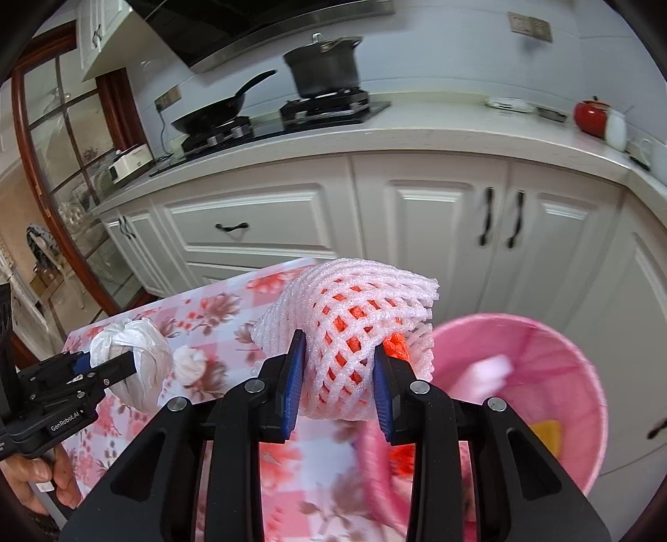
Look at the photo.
distance from camera to the surface at 460,104 = 625 millimeters.
the surface at 525,246 or the surface at 541,385 farther away = The surface at 525,246.
real distance the surface at 334,364 to the surface at 525,246 = 525 millimeters.
depth to the surface at 229,199 = 614 millimeters.
the surface at 460,104 to the surface at 229,199 straight line = 772 millimeters.
farthest of the surface at 156,205 and the surface at 334,364 = The surface at 156,205.
the surface at 439,75 z-depth = 649 millimeters.
